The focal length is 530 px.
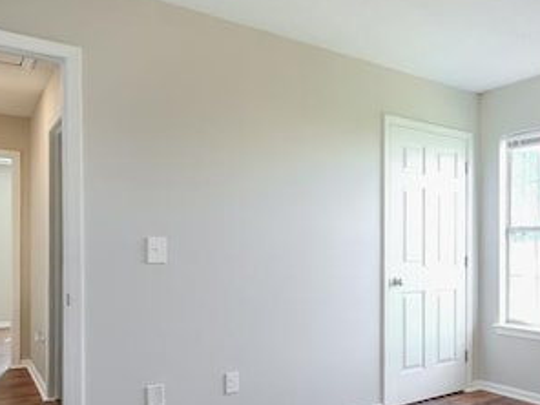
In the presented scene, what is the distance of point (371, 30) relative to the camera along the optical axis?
3.42 m

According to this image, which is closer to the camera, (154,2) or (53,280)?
(154,2)

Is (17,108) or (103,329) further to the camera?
(17,108)

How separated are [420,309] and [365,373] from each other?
2.29ft

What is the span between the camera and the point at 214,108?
3.36 meters

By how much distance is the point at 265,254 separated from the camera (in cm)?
344

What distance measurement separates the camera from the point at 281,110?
11.8 feet

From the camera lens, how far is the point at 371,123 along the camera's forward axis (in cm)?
393

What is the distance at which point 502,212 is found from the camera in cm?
420

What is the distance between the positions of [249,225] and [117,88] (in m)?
1.02

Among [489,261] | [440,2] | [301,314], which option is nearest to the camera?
[440,2]

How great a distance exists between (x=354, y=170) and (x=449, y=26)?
1.15 metres

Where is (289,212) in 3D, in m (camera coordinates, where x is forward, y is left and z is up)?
(3.54, -0.15, -0.07)

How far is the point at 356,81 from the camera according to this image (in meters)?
3.90

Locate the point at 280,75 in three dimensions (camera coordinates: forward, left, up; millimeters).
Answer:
(3602, -97, 809)

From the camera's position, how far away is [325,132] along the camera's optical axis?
12.2 feet

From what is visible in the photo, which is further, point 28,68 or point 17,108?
point 17,108

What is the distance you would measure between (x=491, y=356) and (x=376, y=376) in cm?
118

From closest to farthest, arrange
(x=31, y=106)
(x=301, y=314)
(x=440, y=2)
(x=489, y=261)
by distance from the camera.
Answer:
(x=440, y=2) < (x=301, y=314) < (x=489, y=261) < (x=31, y=106)

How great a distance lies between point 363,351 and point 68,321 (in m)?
1.93

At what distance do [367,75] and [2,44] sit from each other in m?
2.21

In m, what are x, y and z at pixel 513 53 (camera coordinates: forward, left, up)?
(3.57, -1.71, 1.05)

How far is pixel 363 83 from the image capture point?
12.9 ft
